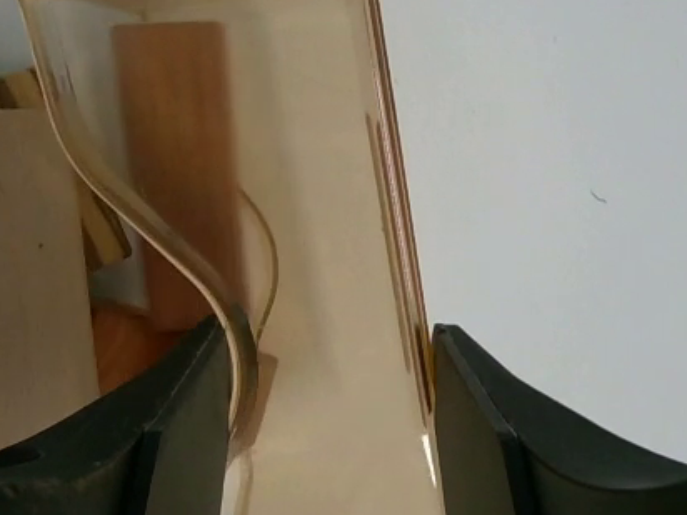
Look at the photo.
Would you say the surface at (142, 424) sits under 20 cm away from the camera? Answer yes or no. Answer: Yes
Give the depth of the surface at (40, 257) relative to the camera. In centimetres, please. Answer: About 16.6 cm
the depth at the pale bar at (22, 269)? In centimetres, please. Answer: About 16.5 cm
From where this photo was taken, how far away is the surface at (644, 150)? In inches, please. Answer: About 13.1 in
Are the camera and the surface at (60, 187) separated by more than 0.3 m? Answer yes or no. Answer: No
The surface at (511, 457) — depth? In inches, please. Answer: About 3.1 in
